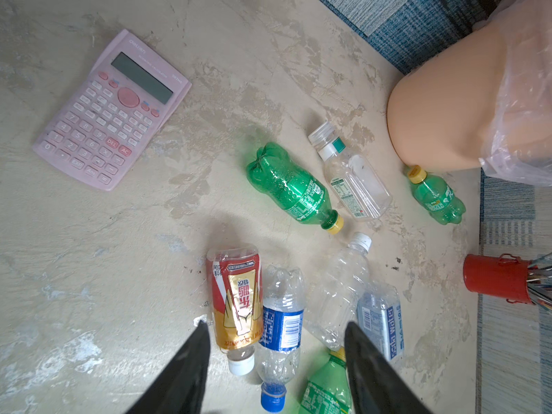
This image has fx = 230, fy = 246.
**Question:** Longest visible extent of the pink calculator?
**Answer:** 15.3 cm

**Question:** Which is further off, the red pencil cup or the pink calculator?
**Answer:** the red pencil cup

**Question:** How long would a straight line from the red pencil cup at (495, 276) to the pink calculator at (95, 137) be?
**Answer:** 79.4 cm

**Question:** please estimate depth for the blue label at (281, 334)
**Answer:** 27.1 cm

